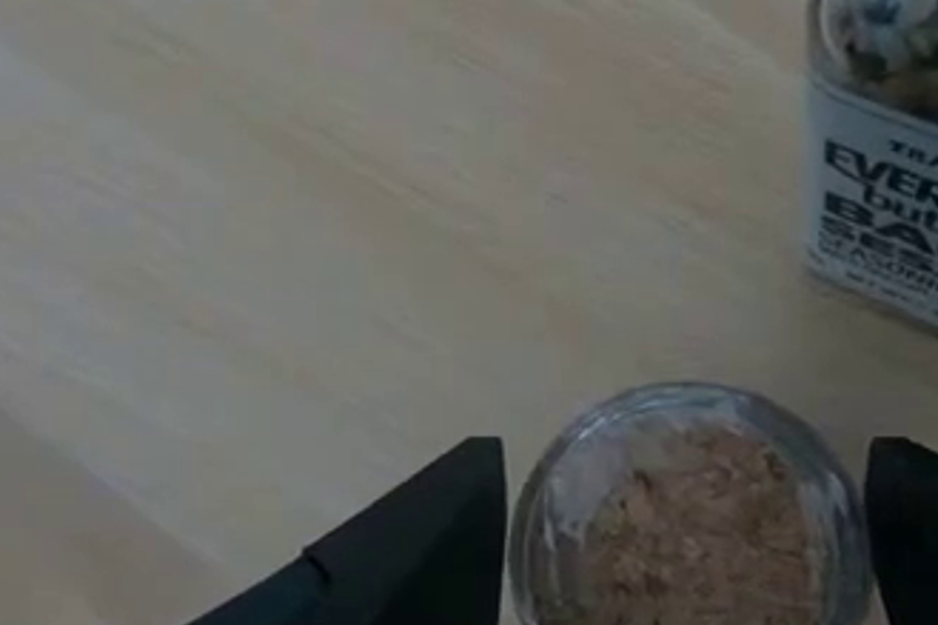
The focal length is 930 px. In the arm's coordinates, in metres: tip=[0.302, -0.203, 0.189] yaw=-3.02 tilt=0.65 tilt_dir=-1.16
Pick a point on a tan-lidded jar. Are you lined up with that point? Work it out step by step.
Tan-lidded jar: at (694, 566)
Spot straight below the gripper: (685, 471)
Offset right in the image ~ 0.003 m
Offset up in the image ~ -0.011 m
Image right, in the arm's axes = (cos(yaw), sin(yaw)) = (cos(-3.02), sin(-3.02)) = (-0.993, -0.121)
Image up, in the arm's axes = (-sin(yaw), cos(yaw)) = (0.121, -0.993)
Move = offset right * image right + offset up * image up = 0.003 * (-0.993, -0.121) + (-0.011) * (0.121, -0.993) = (-0.004, 0.011) m
New position = tip + move = (0.302, -0.203) + (-0.004, 0.011) = (0.298, -0.192) m
Distance to move = sqrt((-0.004)**2 + 0.011**2) = 0.012 m
Lined up (within 0.02 m)? 0.012 < 0.02, so yes
